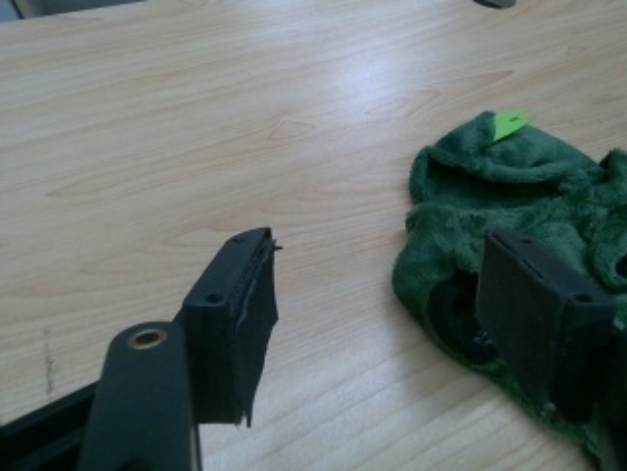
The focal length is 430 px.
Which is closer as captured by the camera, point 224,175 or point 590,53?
point 224,175

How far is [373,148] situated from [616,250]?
0.14m

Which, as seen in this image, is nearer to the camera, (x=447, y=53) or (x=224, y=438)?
(x=224, y=438)

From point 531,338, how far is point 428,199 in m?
0.17

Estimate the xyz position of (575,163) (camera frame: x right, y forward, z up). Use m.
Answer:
(0.149, 0.234, 0.041)

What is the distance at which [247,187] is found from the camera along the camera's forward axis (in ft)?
0.80

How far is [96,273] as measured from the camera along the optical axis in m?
0.21

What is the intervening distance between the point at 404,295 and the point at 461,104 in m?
0.17

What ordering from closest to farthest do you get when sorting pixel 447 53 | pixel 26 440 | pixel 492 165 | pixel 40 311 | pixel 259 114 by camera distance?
pixel 26 440, pixel 40 311, pixel 492 165, pixel 259 114, pixel 447 53

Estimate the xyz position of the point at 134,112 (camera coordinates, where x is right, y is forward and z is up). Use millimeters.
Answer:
(-113, 275, 78)

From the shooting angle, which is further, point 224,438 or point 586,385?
point 224,438

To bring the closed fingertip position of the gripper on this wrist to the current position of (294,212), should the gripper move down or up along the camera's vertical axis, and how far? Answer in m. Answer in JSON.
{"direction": "up", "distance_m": 0.020}

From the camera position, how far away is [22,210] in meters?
0.23

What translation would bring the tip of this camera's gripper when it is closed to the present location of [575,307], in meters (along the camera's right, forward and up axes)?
(0.026, -0.048, -0.004)

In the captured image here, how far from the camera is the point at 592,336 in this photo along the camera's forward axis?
6.5cm

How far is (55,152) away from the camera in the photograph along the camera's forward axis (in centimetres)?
25.3

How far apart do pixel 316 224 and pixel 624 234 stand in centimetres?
15.1

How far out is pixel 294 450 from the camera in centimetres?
16.9

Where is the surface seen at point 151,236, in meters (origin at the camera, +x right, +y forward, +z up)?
(-0.083, 0.223, 0.000)

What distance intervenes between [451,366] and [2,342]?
198 mm

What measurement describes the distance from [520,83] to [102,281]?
1.013 ft

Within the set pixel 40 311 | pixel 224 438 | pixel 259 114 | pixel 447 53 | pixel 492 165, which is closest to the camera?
pixel 224 438

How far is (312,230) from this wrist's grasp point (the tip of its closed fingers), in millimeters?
118

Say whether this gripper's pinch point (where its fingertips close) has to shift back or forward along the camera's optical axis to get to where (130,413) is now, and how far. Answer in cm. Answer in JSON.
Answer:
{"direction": "back", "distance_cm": 5.9}

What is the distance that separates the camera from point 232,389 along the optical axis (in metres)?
0.07

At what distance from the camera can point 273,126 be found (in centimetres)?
27.3

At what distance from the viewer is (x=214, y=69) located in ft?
0.99
